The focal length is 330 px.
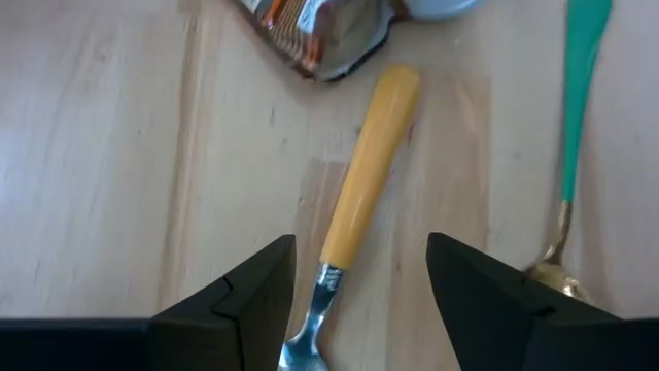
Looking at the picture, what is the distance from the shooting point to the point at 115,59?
154mm

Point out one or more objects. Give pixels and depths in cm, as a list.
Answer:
- yellow-handled spoon (359, 196): 14.1 cm

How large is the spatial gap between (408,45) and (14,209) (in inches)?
7.57

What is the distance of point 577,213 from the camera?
0.152 meters

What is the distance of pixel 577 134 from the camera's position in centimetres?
15.6

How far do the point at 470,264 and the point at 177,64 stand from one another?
0.150m

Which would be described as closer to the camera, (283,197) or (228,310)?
(228,310)

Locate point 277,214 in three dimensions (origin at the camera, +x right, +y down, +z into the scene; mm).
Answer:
(-24, 12, 148)

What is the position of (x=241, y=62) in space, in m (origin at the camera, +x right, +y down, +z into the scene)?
(-0.043, -0.059, 0.156)

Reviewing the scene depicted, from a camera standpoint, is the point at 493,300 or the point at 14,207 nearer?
the point at 493,300

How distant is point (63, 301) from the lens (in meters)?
0.141

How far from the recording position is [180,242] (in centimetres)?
14.5

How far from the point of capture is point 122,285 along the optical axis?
14.2cm

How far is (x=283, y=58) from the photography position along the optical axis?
15.3 cm

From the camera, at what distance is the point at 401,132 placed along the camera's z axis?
151 millimetres

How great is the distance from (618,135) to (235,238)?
18.5 centimetres

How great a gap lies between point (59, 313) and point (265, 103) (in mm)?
126

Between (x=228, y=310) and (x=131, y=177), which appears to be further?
(x=131, y=177)
